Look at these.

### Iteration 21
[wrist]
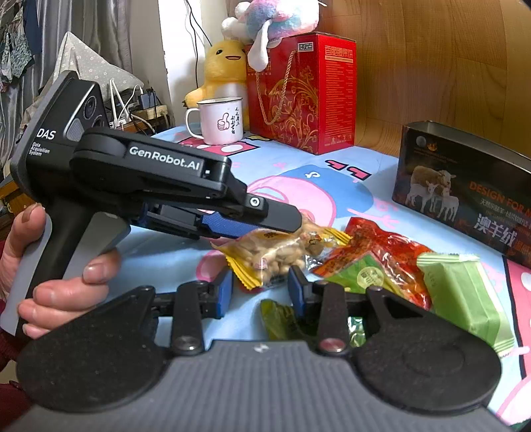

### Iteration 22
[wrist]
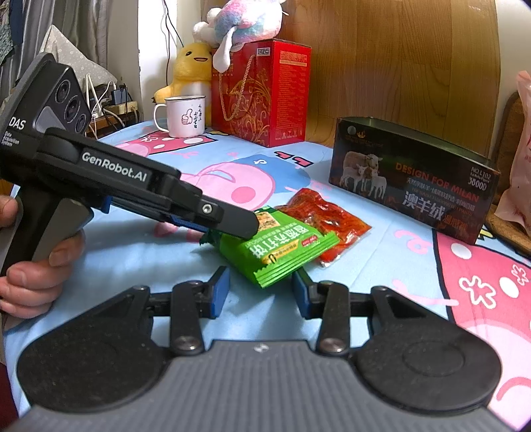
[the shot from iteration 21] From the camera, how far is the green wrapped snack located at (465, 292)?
Approx. 10.6 centimetres.

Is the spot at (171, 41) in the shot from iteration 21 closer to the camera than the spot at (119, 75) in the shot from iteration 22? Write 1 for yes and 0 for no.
1

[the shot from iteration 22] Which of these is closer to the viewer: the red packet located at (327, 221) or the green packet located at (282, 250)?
The green packet.

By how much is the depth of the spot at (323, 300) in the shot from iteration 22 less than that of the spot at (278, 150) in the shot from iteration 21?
31.0 centimetres.

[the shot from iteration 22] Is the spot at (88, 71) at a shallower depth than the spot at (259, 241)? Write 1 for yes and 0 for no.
0

